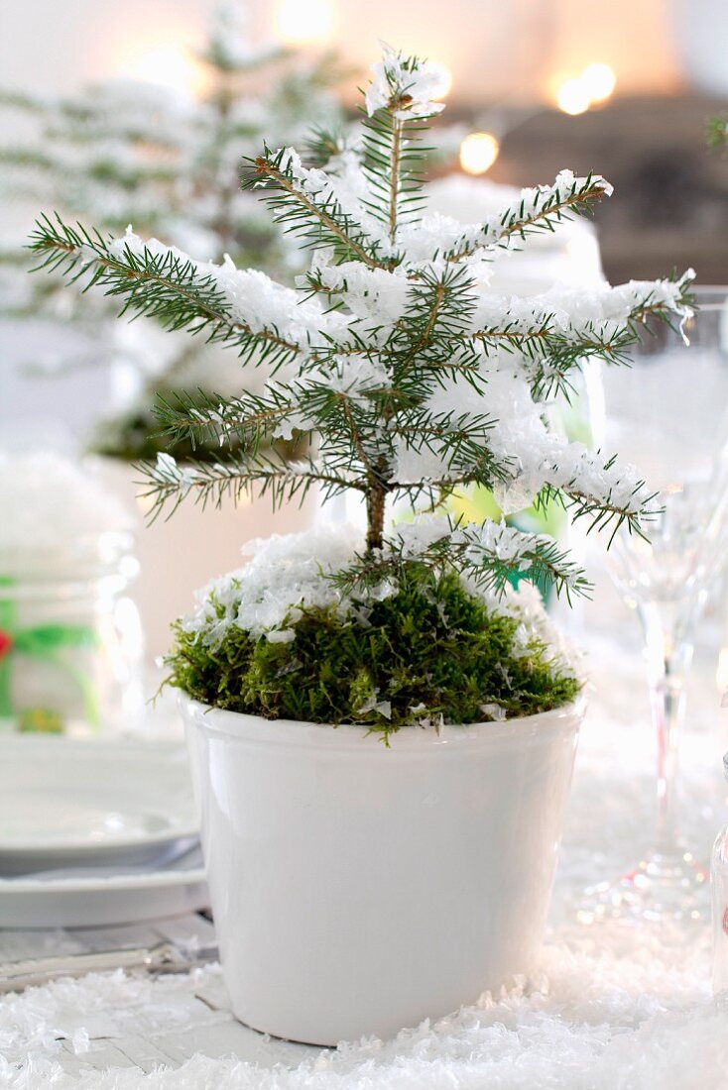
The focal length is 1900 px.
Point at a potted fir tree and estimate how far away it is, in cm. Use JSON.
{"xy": [384, 607], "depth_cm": 59.7}
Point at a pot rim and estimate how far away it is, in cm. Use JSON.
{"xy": [397, 740], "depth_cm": 57.5}
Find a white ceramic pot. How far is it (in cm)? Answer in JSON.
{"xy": [375, 863], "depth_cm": 58.5}
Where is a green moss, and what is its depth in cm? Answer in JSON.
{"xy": [380, 663], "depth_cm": 58.4}
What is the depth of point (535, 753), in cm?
59.8
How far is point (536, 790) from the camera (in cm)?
60.3
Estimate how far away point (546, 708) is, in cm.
60.4
